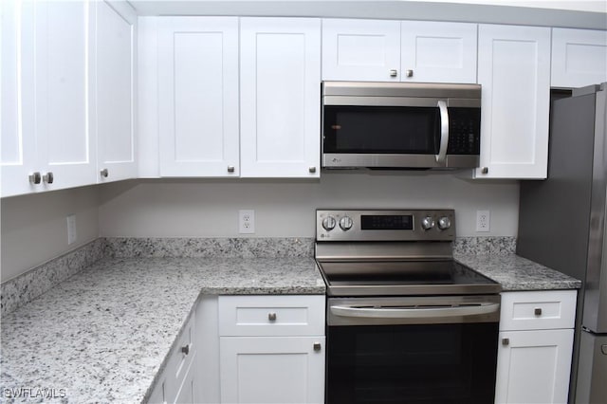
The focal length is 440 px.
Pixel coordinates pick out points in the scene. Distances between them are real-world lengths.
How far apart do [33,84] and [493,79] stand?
1.84 metres

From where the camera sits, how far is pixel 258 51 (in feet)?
6.46

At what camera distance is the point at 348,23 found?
198 cm

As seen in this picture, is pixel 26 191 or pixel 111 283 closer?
pixel 26 191

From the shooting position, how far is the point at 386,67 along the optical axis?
2.00m

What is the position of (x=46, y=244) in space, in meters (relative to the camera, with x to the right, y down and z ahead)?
(-1.00, 0.16, 1.72)

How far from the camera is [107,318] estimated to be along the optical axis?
141 cm

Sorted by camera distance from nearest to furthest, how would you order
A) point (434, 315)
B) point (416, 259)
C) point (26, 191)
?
1. point (26, 191)
2. point (434, 315)
3. point (416, 259)

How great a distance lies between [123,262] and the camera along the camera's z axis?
7.20 feet

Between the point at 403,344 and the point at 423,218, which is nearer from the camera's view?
the point at 403,344

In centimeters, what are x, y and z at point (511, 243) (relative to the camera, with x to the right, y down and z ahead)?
(114, 23, 242)

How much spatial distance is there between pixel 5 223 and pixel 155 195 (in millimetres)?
888

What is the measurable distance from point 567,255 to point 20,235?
7.21ft

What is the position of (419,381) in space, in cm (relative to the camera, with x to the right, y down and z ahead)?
(49, 76, 187)

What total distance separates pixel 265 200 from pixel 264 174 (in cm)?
34

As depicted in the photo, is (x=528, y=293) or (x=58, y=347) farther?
(x=528, y=293)

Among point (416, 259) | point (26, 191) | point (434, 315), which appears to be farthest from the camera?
point (416, 259)

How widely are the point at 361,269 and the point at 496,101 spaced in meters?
1.01

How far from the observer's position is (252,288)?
180cm

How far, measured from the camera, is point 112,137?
5.48 ft

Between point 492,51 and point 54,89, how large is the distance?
1.80 meters

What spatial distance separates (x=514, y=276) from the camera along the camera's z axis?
1983mm

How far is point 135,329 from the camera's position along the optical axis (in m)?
1.32
